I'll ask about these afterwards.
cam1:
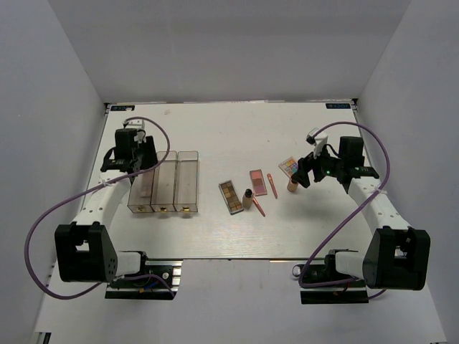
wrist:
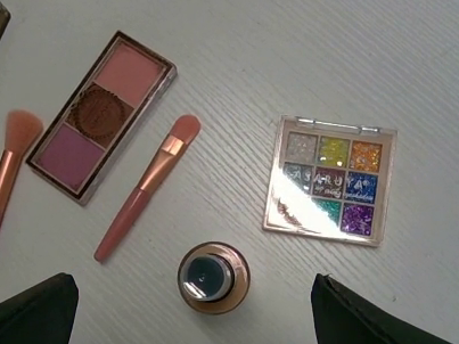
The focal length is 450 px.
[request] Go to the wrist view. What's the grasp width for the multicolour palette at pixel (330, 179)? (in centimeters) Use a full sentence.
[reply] Edge to edge, the multicolour palette at pixel (330, 179) spans 6.9cm.
